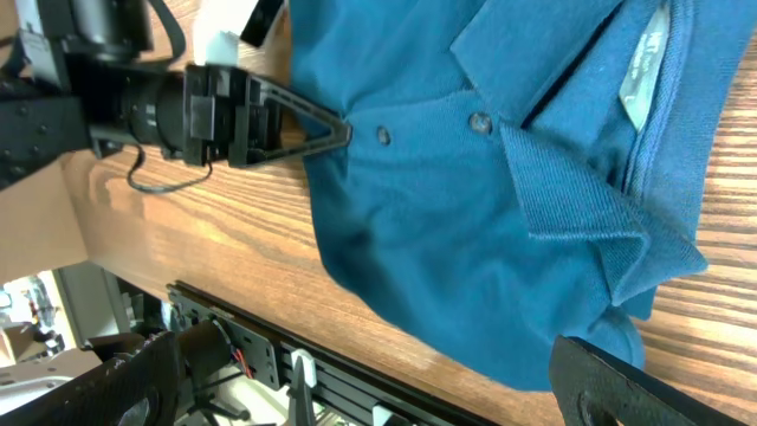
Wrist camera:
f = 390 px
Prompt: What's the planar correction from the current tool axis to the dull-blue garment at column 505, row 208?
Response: It's 7.8 centimetres to the right and 2.3 centimetres down.

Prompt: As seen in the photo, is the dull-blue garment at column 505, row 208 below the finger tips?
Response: No.

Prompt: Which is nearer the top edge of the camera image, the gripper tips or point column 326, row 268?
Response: Point column 326, row 268 is closer to the top edge than the gripper tips.

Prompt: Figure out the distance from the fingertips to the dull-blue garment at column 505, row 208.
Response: Distance is 16.2 centimetres.

